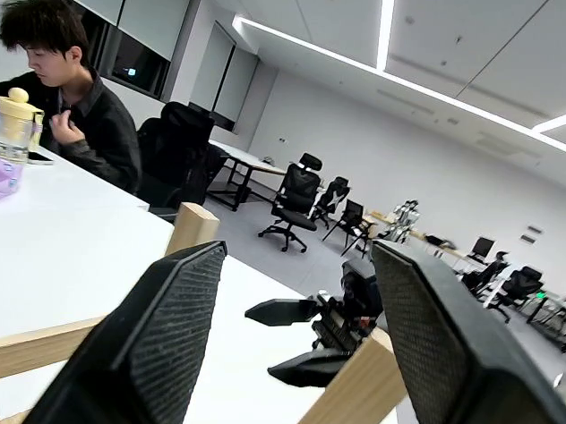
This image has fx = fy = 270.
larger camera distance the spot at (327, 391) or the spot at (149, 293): the spot at (327, 391)
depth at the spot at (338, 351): 24.4cm
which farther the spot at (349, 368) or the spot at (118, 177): the spot at (118, 177)
